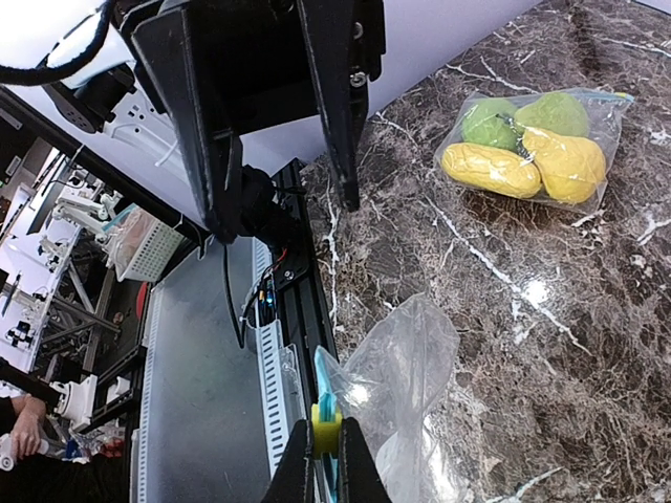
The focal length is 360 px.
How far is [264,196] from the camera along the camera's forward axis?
503 millimetres

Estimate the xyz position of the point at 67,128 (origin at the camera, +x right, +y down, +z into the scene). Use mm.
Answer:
(-521, -250, 567)

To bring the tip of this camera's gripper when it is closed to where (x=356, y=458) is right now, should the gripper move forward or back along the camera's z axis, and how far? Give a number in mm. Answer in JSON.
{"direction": "back", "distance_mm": 22}

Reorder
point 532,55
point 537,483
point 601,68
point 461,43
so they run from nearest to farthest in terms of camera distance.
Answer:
point 537,483 < point 601,68 < point 532,55 < point 461,43

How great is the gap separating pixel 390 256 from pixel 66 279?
12.838ft

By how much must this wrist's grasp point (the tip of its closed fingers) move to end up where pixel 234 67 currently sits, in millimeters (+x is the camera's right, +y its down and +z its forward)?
(-36, -124, 31)

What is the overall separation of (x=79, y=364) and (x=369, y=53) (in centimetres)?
362.0

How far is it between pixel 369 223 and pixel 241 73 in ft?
1.24

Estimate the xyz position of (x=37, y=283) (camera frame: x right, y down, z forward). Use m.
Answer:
(-3.229, 0.352, 3.117)

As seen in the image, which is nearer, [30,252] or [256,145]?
[256,145]

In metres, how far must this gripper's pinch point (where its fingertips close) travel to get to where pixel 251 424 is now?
0.40

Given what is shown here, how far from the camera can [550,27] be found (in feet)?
1.45

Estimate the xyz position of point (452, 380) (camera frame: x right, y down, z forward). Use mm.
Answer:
(120, 122, 311)

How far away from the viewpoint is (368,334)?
0.40m

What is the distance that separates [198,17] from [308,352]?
40.7cm

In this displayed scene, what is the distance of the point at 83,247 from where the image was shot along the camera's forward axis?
135.83 inches

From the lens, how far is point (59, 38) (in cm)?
44.4

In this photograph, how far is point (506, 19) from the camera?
0.53 meters

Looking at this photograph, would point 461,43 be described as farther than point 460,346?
Yes

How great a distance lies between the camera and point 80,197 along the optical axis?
1069 millimetres

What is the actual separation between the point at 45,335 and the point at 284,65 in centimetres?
364.9

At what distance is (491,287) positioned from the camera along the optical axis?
1.090 ft

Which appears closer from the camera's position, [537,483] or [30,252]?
[537,483]

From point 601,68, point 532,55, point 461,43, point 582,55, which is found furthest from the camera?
point 461,43

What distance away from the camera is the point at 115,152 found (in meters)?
0.63

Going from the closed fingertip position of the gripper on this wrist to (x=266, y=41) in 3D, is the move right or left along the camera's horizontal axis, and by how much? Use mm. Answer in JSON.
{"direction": "left", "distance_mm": 23}

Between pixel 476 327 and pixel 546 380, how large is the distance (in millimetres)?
89
